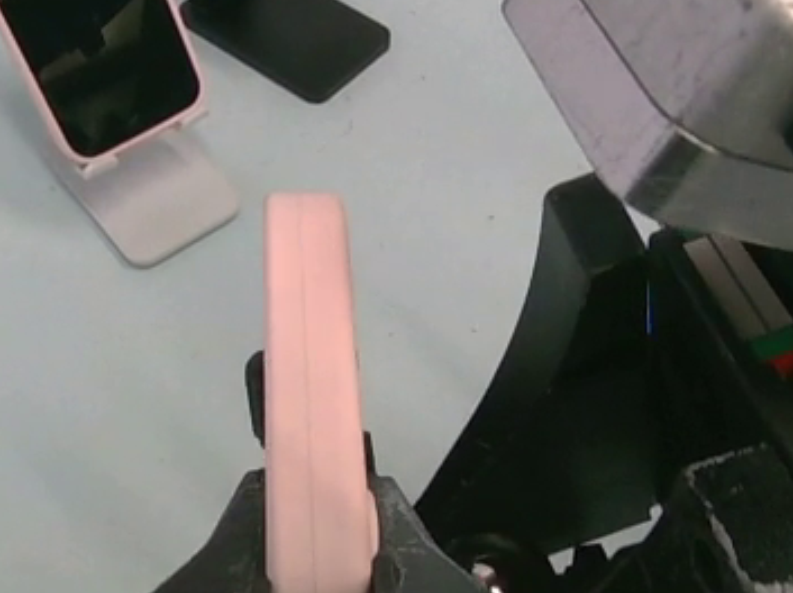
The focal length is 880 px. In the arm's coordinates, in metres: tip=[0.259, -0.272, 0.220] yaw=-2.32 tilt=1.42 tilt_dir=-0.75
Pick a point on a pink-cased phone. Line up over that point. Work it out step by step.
Pink-cased phone: pixel (322, 526)
Spot straight below the gripper: (331, 470)
Gap right in the image ≈ -0.002 m
Gap up in the image ≈ -0.023 m
Image right, in the arm's axes = (cos(yaw), sin(yaw)) = (cos(-2.32), sin(-2.32)) = (-0.681, -0.732)
Image up, in the arm's axes = (-sin(yaw), cos(yaw)) = (0.732, -0.681)
Move = gap right · image right + gap up · image up = -0.002 · (-0.681, -0.732) + (-0.023) · (0.732, -0.681) = (-0.015, 0.017) m
New position = tip + move = (0.259, -0.272) + (-0.015, 0.017) = (0.244, -0.255) m
Length of the move = √((-0.015)² + 0.017²) = 0.023 m
Lined up already (within 0.02 m)? 0.023 ≥ 0.02, so no
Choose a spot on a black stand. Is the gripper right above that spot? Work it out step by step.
Black stand: pixel (257, 12)
Spot straight below the gripper: (331, 470)
Gap right in the image ≈ -0.046 m
Gap up in the image ≈ 0.384 m
Image right, in the arm's axes = (cos(yaw), sin(yaw)) = (cos(-2.32), sin(-2.32)) = (-0.681, -0.732)
Image up, in the arm's axes = (-sin(yaw), cos(yaw)) = (0.732, -0.681)
Move = gap right · image right + gap up · image up = -0.046 · (-0.681, -0.732) + 0.384 · (0.732, -0.681) = (0.312, -0.228) m
New position = tip + move = (0.259, -0.272) + (0.312, -0.228) = (0.571, -0.500) m
Length of the move = √(0.312² + (-0.228)²) = 0.386 m
Lined up (within 0.02 m)? 0.386 ≥ 0.02, so no
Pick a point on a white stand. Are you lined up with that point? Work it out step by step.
White stand: pixel (158, 196)
Spot straight below the gripper: (331, 470)
Gap right in the image ≈ -0.090 m
Gap up in the image ≈ 0.242 m
Image right, in the arm's axes = (cos(yaw), sin(yaw)) = (cos(-2.32), sin(-2.32)) = (-0.681, -0.732)
Image up, in the arm's axes = (-sin(yaw), cos(yaw)) = (0.732, -0.681)
Move = gap right · image right + gap up · image up = -0.090 · (-0.681, -0.732) + 0.242 · (0.732, -0.681) = (0.238, -0.099) m
New position = tip + move = (0.259, -0.272) + (0.238, -0.099) = (0.497, -0.371) m
Length of the move = √(0.238² + (-0.099)²) = 0.258 m
Lined up (within 0.02 m)? 0.258 ≥ 0.02, so no
